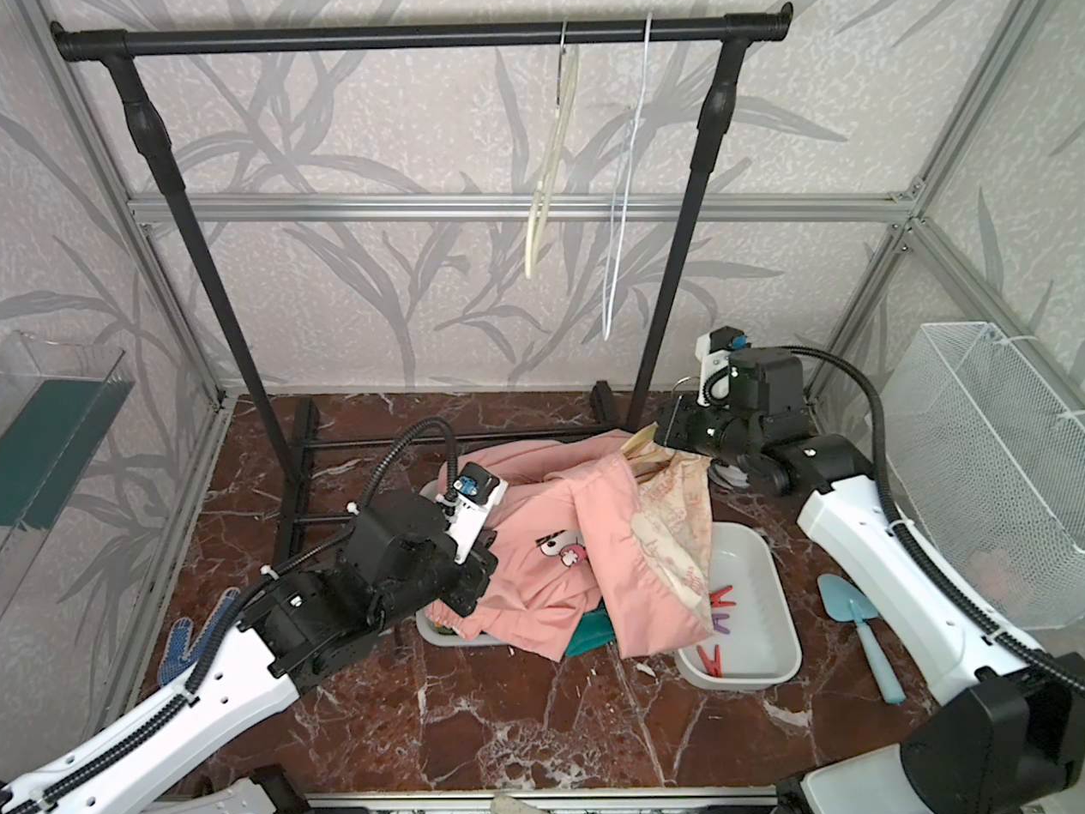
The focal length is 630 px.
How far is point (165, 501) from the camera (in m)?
1.104
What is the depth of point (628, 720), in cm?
84.5
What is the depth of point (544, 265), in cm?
106.7
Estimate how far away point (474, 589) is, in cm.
60.8
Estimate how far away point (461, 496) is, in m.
0.586
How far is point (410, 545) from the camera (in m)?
0.504
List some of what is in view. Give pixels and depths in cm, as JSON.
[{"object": "red clothespin", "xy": [711, 665], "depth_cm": 88.2}]
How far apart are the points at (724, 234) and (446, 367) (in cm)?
54.0
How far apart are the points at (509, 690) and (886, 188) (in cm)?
93.5
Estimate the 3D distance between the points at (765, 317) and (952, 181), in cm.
32.8
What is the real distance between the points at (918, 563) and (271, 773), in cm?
65.1
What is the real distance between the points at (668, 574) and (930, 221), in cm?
69.2
